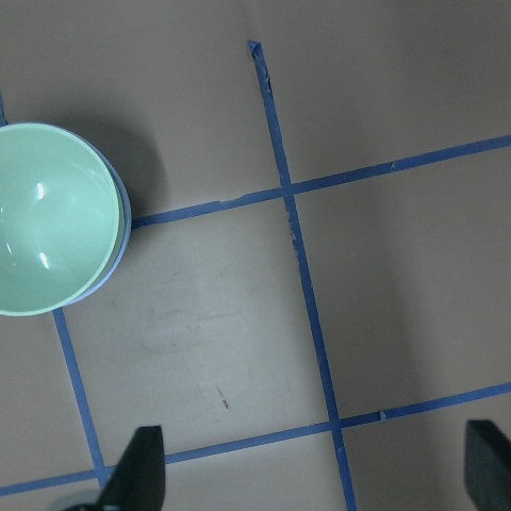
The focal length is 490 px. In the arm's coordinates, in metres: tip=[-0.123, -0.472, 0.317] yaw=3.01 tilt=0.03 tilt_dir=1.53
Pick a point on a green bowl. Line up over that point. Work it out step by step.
Green bowl: pixel (29, 229)
Where the gripper would land: (284, 272)
Offset right in the picture ≈ -0.232 m
Offset up in the picture ≈ 0.046 m
Picture right, in the arm's axes = (cos(yaw), sin(yaw)) = (cos(3.01), sin(3.01)) = (-0.991, 0.131)
Picture up, in the arm's axes = (-sin(yaw), cos(yaw)) = (-0.131, -0.991)
Move = offset right × picture right + offset up × picture up = -0.232 × (-0.991, 0.131) + 0.046 × (-0.131, -0.991) = (0.224, -0.076) m
Target = tip + move = (-0.123, -0.472) + (0.224, -0.076) = (0.101, -0.548) m
Length of the move = √(0.224² + (-0.076)²) = 0.237 m
Lined up to begin with (within 0.02 m)? 0.237 ≥ 0.02, so no
